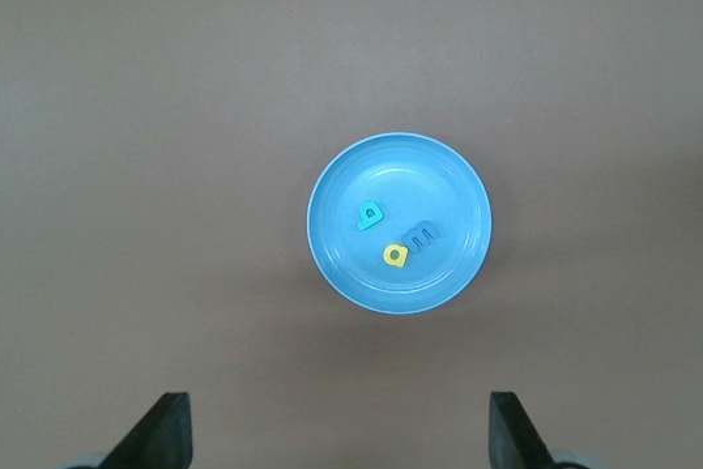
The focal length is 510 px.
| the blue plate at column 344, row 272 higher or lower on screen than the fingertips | higher |
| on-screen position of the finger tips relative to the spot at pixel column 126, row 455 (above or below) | above |
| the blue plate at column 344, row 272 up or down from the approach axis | down |
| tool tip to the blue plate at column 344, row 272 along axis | 39.8 cm |
